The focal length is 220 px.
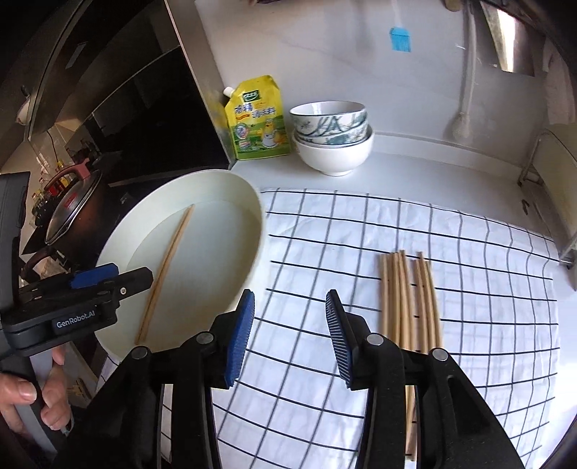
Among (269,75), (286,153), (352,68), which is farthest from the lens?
(286,153)

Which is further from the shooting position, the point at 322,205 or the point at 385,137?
the point at 385,137

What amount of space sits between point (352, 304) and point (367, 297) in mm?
19

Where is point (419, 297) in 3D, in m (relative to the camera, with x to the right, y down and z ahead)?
(0.147, 0.058, 0.215)

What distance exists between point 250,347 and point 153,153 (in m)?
0.523

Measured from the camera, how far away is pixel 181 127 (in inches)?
14.95

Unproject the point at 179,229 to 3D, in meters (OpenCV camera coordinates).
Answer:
(-0.176, -0.026, 0.324)

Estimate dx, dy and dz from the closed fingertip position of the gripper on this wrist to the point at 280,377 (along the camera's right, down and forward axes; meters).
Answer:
(-0.010, 0.098, 0.071)

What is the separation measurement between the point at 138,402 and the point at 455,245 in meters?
0.337

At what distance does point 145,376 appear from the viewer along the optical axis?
0.054 meters

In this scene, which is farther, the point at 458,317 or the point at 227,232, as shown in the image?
the point at 227,232

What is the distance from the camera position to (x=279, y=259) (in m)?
0.287

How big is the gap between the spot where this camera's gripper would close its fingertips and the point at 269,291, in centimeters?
13.8

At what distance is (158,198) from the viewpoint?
1.071 ft

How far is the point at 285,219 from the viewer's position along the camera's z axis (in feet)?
1.048

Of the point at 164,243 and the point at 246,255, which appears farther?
the point at 164,243

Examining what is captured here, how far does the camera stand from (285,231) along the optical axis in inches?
12.20

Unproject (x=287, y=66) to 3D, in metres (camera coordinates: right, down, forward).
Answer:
(-0.004, -0.327, 0.308)

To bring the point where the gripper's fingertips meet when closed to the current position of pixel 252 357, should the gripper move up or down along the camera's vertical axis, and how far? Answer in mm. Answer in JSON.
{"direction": "down", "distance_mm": 85}

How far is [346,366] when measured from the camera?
71 mm

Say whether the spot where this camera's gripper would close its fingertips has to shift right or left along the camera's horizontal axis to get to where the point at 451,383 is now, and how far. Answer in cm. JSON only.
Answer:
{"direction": "right", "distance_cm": 5.4}

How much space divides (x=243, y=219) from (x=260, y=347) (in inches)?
6.86

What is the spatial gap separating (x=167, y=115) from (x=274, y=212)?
32.6 centimetres

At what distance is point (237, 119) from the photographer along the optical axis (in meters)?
0.401

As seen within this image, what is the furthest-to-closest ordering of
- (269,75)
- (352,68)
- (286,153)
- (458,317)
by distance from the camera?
(286,153) → (269,75) → (352,68) → (458,317)

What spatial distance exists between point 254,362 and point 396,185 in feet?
1.098

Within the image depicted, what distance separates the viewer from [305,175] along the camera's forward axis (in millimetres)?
386
